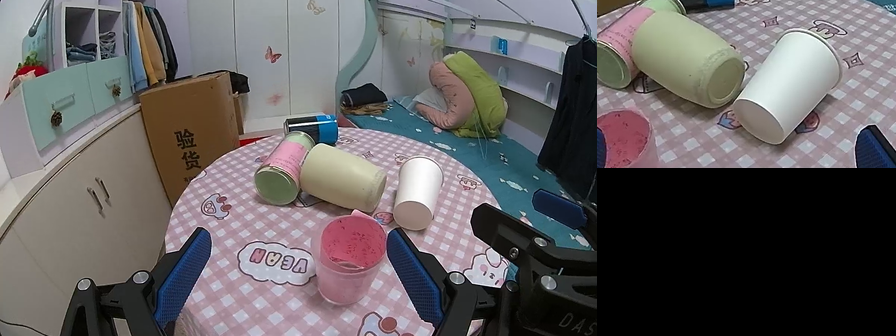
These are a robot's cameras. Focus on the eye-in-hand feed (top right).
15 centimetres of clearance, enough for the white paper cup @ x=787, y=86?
yes
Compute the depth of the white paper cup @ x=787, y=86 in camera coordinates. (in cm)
Around 26.2 centimetres.
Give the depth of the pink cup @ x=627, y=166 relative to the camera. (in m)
Close to 0.187 metres.
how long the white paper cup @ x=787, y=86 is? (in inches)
I'd put the white paper cup @ x=787, y=86 at 4.1 inches.
